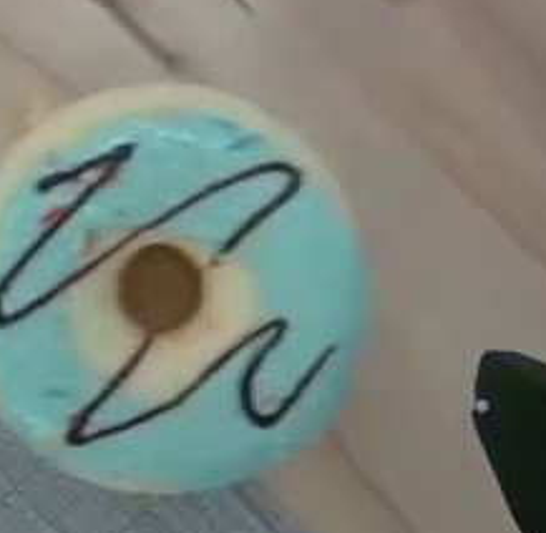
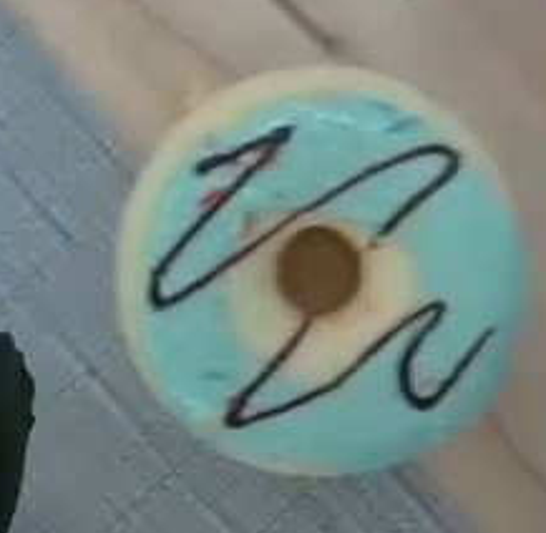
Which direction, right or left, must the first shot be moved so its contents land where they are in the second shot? right
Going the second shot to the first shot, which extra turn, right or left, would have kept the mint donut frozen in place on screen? left
